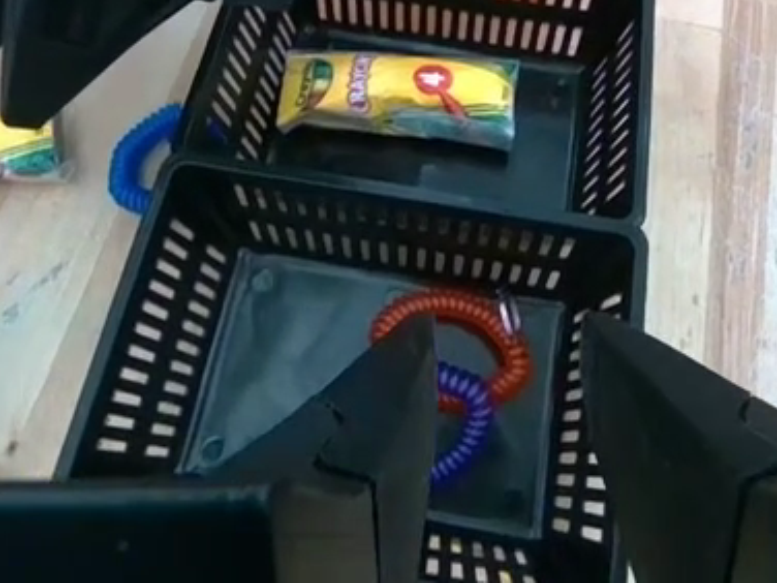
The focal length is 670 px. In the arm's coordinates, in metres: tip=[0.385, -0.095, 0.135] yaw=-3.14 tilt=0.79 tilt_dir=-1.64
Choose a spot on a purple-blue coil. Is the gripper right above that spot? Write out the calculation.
Purple-blue coil: at (463, 418)
Going straight down, the gripper lands at: (445, 439)
Gap right in the image ≈ 0.005 m
Gap up in the image ≈ 0.006 m
Image right, in the arm's axes = (cos(yaw), sin(yaw)) = (cos(-3.14), sin(-3.14)) = (-1.000, -0.002)
Image up, in the arm's axes = (-sin(yaw), cos(yaw)) = (0.002, -1.000)
Move = gap right · image right + gap up · image up = 0.005 · (-1.000, -0.002) + 0.006 · (0.002, -1.000) = (-0.005, -0.006) m
Goal = tip + move = (0.385, -0.095) + (-0.005, -0.006) = (0.380, -0.101) m
Length of the move = √((-0.005)² + (-0.006)²) = 0.008 m
Lined up (within 0.02 m)? 0.008 < 0.02, so yes
